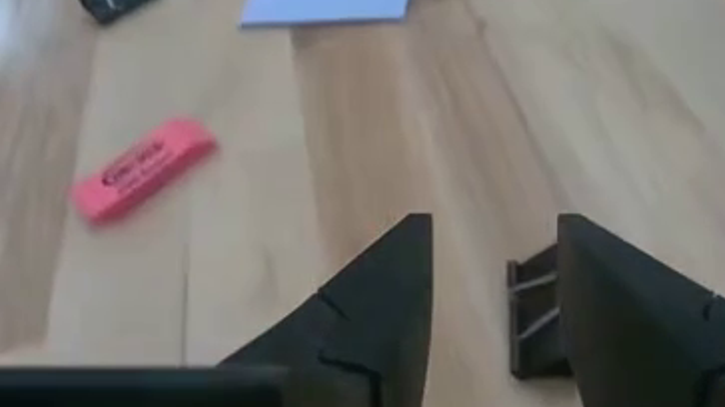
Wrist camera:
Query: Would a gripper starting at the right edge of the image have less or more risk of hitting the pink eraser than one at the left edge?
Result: less
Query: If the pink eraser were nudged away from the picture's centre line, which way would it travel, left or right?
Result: left
